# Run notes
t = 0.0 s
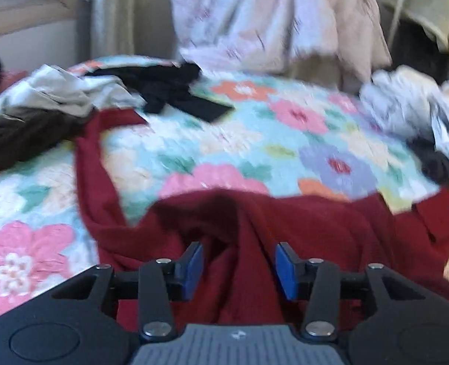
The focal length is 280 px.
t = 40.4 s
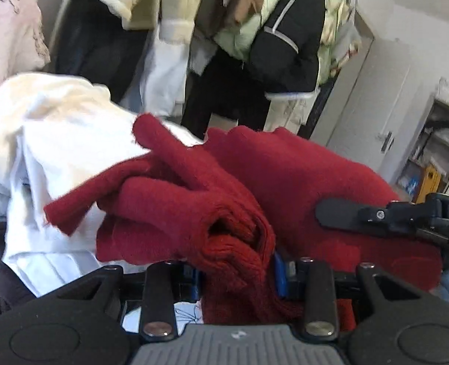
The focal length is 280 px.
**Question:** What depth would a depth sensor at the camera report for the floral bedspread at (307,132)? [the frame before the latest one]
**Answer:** Depth: 57.8 centimetres.

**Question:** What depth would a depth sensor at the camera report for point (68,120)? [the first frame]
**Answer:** I'd say 42.3 centimetres.

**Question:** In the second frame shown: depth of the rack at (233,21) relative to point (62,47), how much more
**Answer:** The rack at (233,21) is 14.2 centimetres farther back.

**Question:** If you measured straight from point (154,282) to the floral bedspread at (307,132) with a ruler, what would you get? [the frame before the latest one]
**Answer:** About 55.2 centimetres apart.

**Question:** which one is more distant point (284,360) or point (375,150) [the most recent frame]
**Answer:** That would be point (375,150).

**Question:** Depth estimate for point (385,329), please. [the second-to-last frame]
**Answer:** That's 5.3 centimetres.

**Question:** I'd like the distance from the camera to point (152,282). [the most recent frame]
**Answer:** The depth is 8.4 centimetres.

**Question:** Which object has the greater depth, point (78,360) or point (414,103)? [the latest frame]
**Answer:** Point (414,103) is the more distant one.

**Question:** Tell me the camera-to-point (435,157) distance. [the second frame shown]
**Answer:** I'd say 198.6 centimetres.

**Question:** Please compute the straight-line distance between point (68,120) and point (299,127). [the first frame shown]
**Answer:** About 47.2 centimetres.

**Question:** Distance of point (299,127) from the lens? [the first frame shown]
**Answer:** The camera is 59.4 centimetres from point (299,127).

